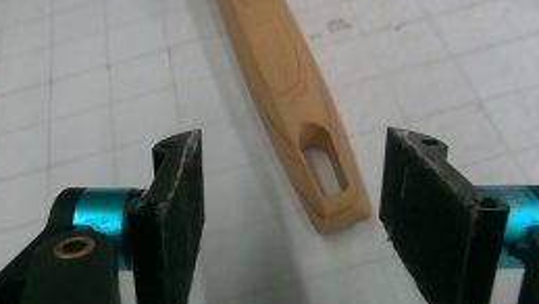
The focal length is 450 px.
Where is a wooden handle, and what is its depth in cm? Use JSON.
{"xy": [279, 69], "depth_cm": 13.6}
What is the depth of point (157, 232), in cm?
6.9
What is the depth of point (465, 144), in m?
0.132
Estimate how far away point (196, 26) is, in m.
0.177
